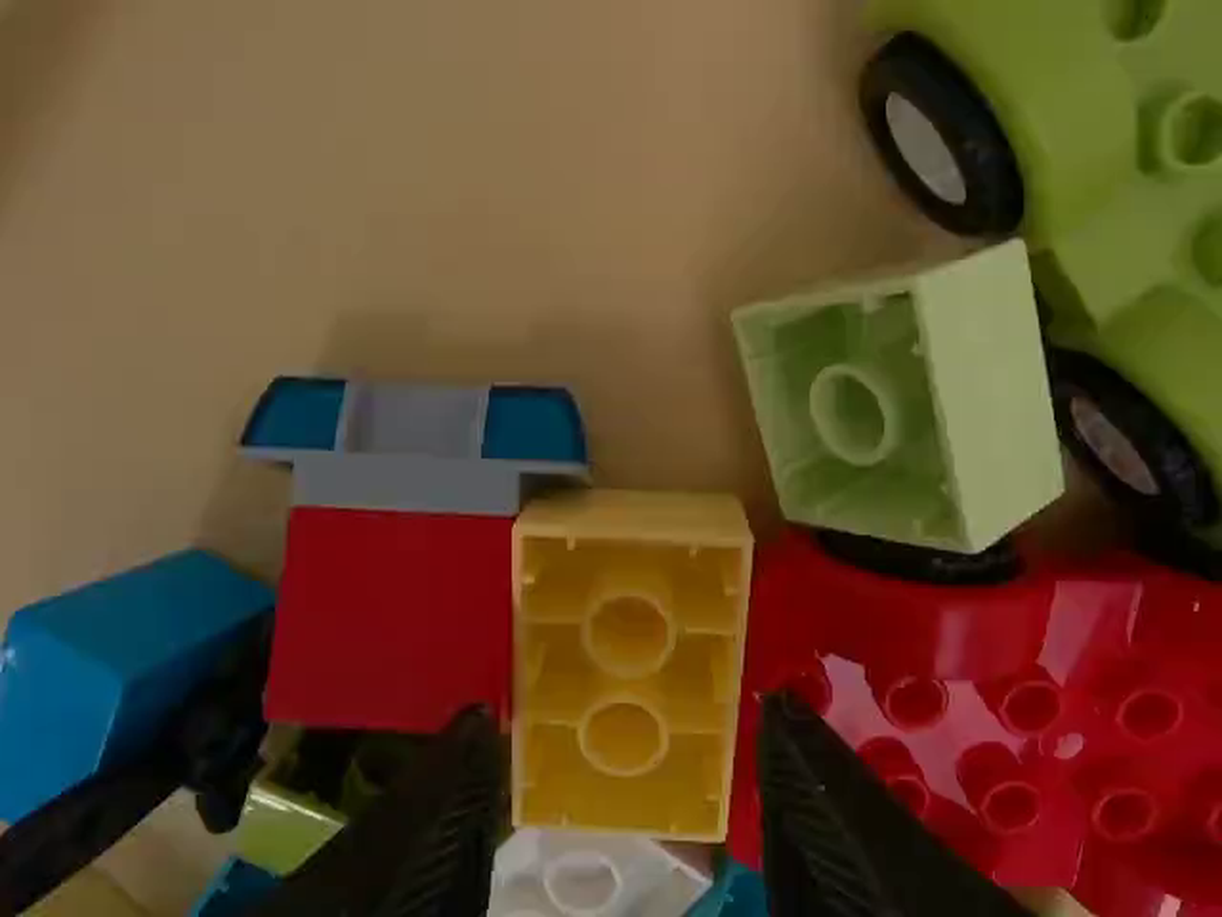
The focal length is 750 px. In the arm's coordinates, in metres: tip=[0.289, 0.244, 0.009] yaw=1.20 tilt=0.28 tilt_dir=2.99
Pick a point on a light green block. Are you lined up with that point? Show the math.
Light green block: at (907, 402)
Going straight down, the gripper lands at: (634, 708)
Gap right in the image ~ 0.033 m
Gap up in the image ~ 0.043 m
Image right, in the arm's axes = (cos(yaw), sin(yaw)) = (cos(1.20), sin(1.20)) = (0.362, 0.932)
Image up, in the arm's axes = (-sin(yaw), cos(yaw)) = (-0.932, 0.362)
Move = gap right * image right + gap up * image up = 0.033 * (0.362, 0.932) + 0.043 * (-0.932, 0.362) = (-0.028, 0.046) m
Goal = tip + move = (0.289, 0.244) + (-0.028, 0.046) = (0.261, 0.290) m
Length of the move = sqrt((-0.028)**2 + 0.046**2) = 0.054 m
Lined up (within 0.02 m)? 0.054 >= 0.02, so no
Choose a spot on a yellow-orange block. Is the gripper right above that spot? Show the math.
Yellow-orange block: at (631, 619)
Going straight down, the gripper lands at: (634, 708)
Gap right in the image ~ 0.000 m
Gap up in the image ~ 0.012 m
Image right, in the arm's axes = (cos(yaw), sin(yaw)) = (cos(1.20), sin(1.20)) = (0.362, 0.932)
Image up, in the arm's axes = (-sin(yaw), cos(yaw)) = (-0.932, 0.362)
Move = gap right * image right + gap up * image up = 0.000 * (0.362, 0.932) + 0.012 * (-0.932, 0.362) = (-0.011, 0.004) m
Goal = tip + move = (0.289, 0.244) + (-0.011, 0.004) = (0.278, 0.248) m
Length of the move = sqrt((-0.011)**2 + 0.004**2) = 0.012 m
Lined up (within 0.02 m)? 0.012 < 0.02, so yes
